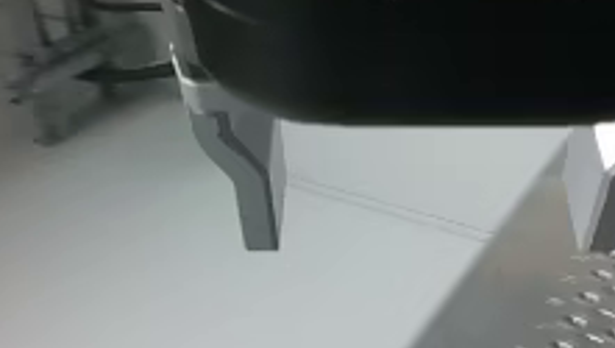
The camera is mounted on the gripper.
the spot at pixel x=329, y=268 / the spot at pixel x=485, y=274 distance (m) = 1.16
depth at the spot at pixel x=329, y=268 (m) = 1.59
lens-to-spot at pixel x=485, y=274 distance (m) = 0.44
the spot at pixel x=129, y=26 depth value (m) = 2.18
range to the spot at pixel x=12, y=185 (m) = 1.96
the spot at pixel x=176, y=327 depth (from camera) (m) = 1.50
